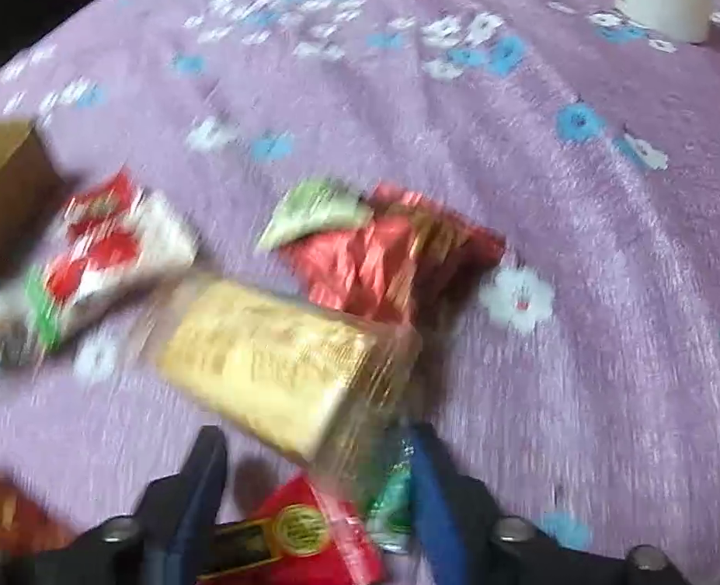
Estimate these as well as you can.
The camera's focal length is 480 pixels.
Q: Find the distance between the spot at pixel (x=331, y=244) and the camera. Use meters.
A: Approximately 0.134 m.
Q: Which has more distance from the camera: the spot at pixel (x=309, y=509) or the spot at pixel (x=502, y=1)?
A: The spot at pixel (x=502, y=1), by depth.
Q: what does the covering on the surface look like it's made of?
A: soft fabric
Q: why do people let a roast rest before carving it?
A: resting helps the meat hold on to its juices when it's sliced.
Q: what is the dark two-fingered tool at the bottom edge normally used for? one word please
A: gripping
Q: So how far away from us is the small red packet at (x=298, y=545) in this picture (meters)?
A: The depth is 0.104 m.
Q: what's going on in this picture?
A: a dark gripper is reaching over a purple flowery cloth scattered with small wrapped items, in a slightly blurry shot.
